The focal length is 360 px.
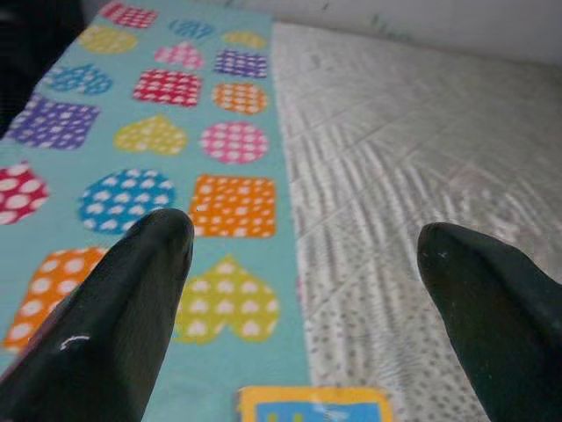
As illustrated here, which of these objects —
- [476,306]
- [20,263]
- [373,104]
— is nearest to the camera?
[476,306]

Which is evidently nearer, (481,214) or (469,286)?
(469,286)

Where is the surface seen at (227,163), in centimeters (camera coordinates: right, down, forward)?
(-10.0, -8.1, 61.7)

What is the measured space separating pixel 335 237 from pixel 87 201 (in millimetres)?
362

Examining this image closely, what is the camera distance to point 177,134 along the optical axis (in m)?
0.647

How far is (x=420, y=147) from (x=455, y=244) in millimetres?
742

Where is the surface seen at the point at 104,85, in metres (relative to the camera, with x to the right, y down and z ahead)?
(-0.361, -0.249, 0.702)

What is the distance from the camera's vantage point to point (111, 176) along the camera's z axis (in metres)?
0.545

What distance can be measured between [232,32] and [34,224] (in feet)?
2.536

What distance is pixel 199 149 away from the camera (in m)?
0.632

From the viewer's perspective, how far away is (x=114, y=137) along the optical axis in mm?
608

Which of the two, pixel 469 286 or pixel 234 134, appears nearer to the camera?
pixel 469 286

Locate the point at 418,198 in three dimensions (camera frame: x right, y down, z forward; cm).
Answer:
(23.8, -2.3, 64.0)

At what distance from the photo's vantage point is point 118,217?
494 millimetres

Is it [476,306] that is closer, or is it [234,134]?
[476,306]

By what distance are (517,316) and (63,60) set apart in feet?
2.924

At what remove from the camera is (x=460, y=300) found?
81mm

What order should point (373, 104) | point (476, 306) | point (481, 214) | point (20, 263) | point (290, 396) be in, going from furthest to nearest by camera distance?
point (373, 104)
point (481, 214)
point (20, 263)
point (290, 396)
point (476, 306)

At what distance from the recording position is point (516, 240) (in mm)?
609

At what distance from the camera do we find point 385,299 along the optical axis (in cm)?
47.5

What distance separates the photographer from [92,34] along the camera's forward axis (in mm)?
816

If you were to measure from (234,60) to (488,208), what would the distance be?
66.7cm

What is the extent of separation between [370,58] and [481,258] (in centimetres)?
113.9
